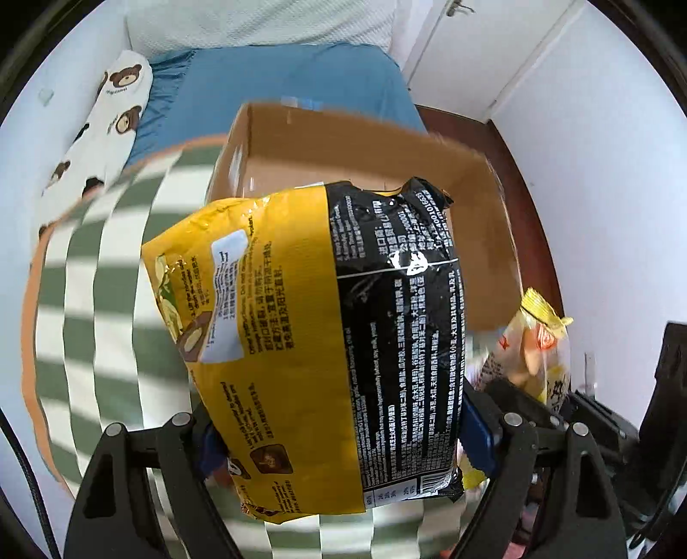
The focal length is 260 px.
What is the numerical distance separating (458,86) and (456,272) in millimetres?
2116

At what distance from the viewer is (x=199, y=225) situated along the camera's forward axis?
0.068 meters

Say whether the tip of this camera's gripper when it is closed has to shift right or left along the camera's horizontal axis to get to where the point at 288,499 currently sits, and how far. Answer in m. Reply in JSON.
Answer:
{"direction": "left", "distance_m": 0.021}

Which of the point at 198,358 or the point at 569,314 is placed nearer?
the point at 198,358

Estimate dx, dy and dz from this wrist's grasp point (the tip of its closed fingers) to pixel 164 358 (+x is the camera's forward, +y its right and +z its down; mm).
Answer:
(83, -183, 32)

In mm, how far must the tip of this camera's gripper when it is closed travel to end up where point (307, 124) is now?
232

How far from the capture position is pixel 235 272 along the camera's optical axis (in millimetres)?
65

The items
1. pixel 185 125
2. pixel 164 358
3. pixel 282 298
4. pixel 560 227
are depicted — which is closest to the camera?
pixel 282 298

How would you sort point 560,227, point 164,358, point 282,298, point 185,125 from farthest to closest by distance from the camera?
point 560,227, point 185,125, point 164,358, point 282,298

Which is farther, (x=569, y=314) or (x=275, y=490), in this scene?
(x=569, y=314)

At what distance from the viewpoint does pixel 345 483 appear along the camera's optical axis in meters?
0.075

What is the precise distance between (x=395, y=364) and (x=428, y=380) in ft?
0.041

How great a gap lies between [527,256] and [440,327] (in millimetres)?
1800

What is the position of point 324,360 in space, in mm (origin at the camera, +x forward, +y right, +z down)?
(66, -6, 18)

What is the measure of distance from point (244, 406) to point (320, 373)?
2.5cm

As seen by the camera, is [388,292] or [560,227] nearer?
[388,292]

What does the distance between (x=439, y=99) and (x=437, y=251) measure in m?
2.135

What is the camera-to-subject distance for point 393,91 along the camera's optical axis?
865 mm

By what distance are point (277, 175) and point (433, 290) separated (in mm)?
274

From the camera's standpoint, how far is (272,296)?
0.062 metres

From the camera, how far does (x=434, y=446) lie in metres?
0.077

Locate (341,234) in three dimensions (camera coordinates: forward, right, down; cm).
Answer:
(6.4, -0.1, -1.4)

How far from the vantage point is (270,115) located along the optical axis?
21.0cm

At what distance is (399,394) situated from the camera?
0.071 metres

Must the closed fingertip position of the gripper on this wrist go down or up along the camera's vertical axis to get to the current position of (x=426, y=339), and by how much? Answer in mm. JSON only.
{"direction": "up", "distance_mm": 22}

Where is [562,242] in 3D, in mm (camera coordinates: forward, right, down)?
(1364, 1519, -351)

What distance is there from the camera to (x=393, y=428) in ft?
0.240
